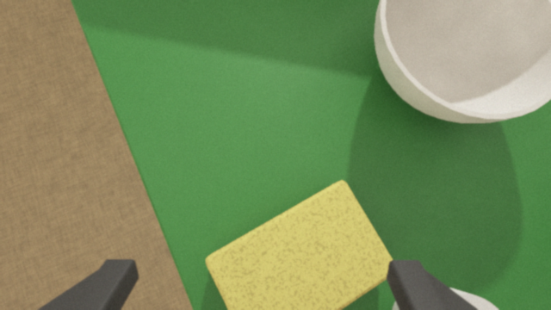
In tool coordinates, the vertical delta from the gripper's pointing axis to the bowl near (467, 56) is 0.04 m up.
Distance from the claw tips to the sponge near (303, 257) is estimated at 0.08 m.
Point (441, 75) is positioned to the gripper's right.
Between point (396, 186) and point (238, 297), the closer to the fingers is point (238, 297).
